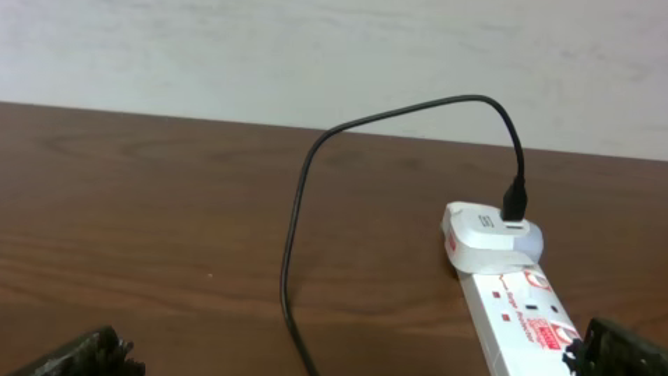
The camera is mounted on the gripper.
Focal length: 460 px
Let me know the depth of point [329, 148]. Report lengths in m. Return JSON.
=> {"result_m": 0.572}
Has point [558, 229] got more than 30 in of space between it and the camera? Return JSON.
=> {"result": false}
